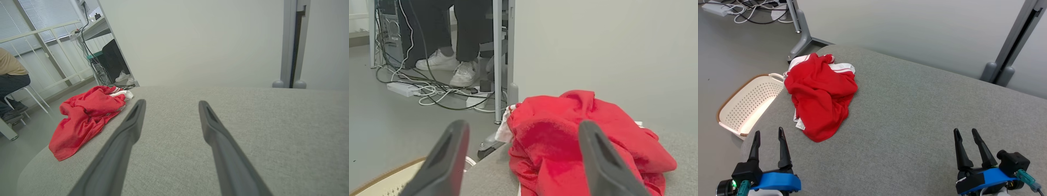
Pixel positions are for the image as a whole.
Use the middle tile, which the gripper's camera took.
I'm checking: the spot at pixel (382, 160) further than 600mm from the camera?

Yes.

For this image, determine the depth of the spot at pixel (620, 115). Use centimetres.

34.0cm.

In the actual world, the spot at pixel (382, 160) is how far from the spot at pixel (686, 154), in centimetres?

100.4cm.

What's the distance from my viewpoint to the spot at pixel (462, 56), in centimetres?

164.0cm.

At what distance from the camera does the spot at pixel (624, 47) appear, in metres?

0.780m.

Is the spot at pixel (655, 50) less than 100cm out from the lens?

Yes.

